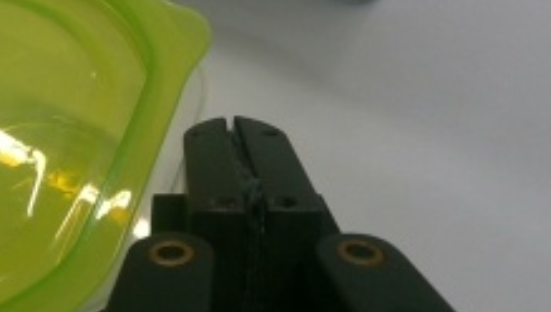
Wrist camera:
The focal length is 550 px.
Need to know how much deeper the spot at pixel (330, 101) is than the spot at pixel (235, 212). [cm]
10.2 cm
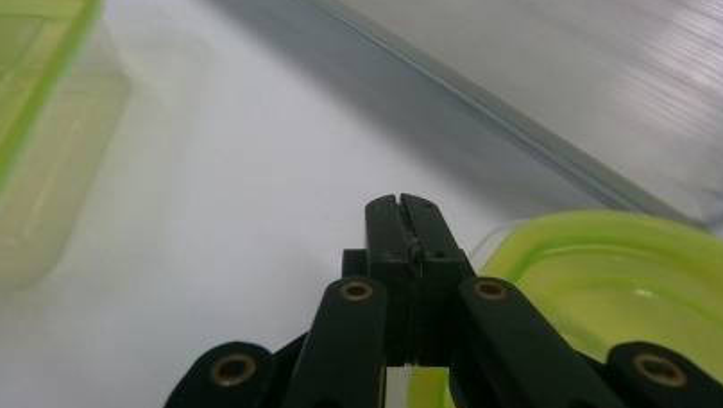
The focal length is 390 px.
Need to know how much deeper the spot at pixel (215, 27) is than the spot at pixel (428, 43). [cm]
3.5 cm
